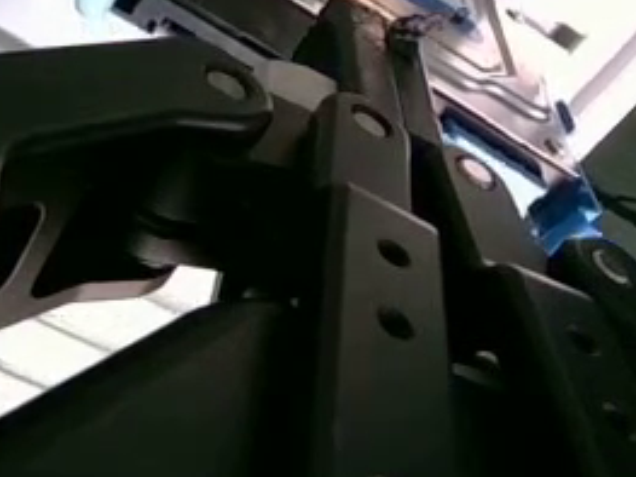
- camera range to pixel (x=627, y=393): 9.1 centimetres
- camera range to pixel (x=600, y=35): 34.8 centimetres
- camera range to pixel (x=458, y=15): 21.3 centimetres
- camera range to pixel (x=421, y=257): 9.6 centimetres
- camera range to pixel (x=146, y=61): 10.8 centimetres
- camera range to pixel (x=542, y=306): 9.7 centimetres
